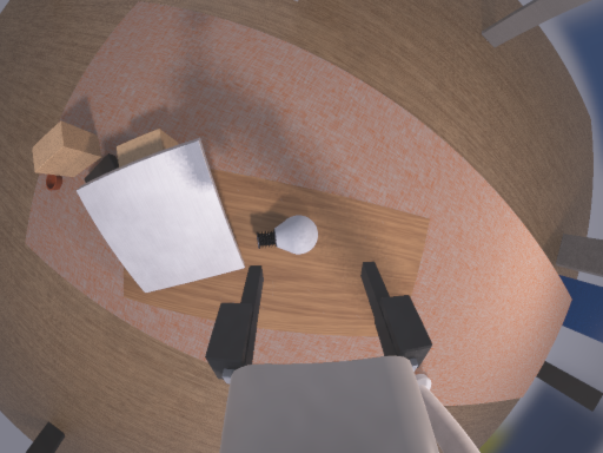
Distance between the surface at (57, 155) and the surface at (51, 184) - 6 inches
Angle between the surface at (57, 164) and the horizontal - 90°
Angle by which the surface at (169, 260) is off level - 31°
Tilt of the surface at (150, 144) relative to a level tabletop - 0°
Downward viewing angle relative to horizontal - 79°
